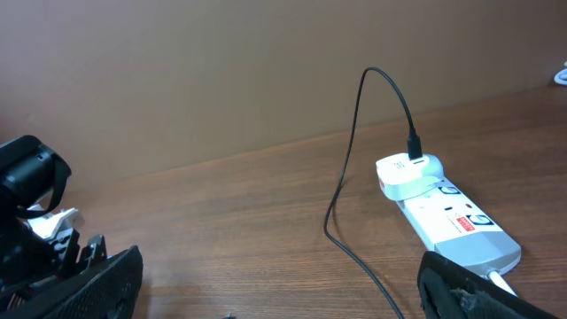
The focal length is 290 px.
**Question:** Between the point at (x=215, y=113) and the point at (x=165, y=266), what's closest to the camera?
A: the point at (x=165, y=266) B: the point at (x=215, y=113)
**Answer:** A

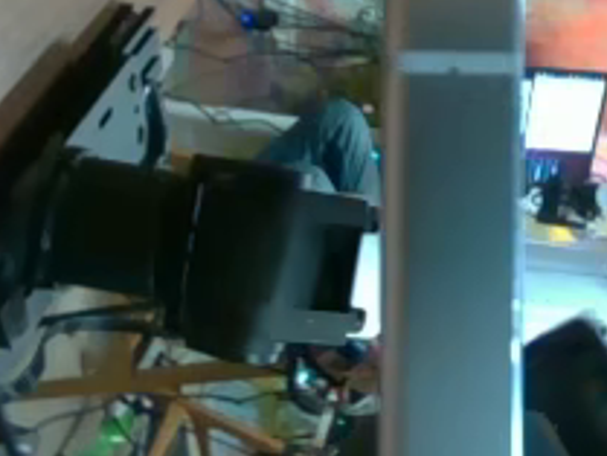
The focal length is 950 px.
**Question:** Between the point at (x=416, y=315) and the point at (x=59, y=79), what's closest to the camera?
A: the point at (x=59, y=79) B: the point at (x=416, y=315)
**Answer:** B

